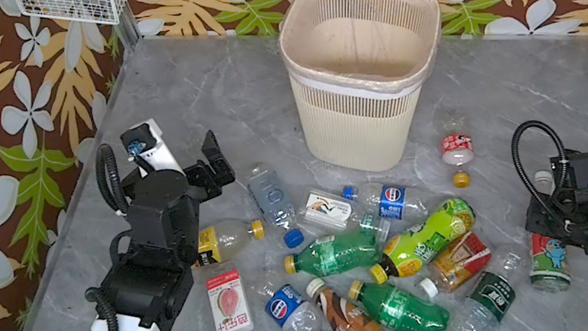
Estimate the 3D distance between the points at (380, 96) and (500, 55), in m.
0.514
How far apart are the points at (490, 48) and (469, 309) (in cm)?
62.5
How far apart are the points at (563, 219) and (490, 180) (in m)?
0.319
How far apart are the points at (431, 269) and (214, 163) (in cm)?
40.4
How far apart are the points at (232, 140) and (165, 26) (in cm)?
37.5
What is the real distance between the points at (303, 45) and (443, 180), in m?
0.370
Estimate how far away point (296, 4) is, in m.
0.868
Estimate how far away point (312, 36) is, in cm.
96.7
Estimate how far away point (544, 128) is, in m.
0.743
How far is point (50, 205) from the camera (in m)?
0.935
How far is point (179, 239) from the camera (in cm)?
58.2
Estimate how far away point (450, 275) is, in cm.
82.7
